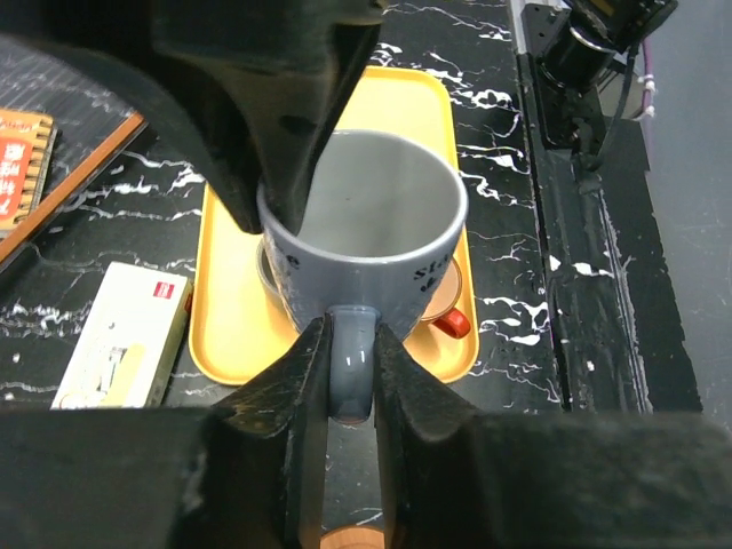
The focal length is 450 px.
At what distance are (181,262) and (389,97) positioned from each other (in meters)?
0.25

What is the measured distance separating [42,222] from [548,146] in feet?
1.49

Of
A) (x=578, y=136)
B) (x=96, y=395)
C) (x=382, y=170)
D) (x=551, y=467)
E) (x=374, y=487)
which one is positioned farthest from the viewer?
(x=578, y=136)

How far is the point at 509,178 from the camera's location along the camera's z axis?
1.412 ft

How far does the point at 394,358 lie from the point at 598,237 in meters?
0.39

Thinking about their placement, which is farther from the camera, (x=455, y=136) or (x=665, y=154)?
(x=665, y=154)

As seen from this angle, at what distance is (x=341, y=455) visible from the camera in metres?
0.32

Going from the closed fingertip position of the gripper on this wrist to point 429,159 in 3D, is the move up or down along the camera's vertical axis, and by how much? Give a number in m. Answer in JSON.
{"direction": "up", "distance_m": 0.061}

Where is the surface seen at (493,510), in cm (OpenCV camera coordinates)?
(0.9, 1.5, 2.9)

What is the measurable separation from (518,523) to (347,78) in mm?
137

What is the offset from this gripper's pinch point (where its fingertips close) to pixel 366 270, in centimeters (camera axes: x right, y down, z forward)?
(0.4, -2.1, -2.0)

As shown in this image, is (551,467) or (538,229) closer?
(551,467)

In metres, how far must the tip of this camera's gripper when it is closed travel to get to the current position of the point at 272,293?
0.18

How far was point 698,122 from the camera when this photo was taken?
494 millimetres

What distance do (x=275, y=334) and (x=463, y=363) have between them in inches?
5.85

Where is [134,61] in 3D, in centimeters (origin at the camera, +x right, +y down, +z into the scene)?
(-3.9, -3.7, 7.7)

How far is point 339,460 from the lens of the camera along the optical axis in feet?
1.05

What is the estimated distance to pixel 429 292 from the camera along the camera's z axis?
0.496 feet

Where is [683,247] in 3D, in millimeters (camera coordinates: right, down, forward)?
(317, -29, 431)

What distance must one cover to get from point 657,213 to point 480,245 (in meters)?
0.20

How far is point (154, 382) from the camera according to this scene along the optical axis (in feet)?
0.97

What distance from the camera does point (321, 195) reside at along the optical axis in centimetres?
18.1

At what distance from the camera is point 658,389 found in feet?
1.23

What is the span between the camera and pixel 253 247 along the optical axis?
0.37 metres

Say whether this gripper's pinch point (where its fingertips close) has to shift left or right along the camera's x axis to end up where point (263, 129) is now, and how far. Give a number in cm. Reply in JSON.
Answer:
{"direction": "left", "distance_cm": 1.9}

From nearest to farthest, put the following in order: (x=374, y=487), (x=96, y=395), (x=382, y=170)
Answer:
(x=382, y=170)
(x=96, y=395)
(x=374, y=487)

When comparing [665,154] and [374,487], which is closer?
[374,487]
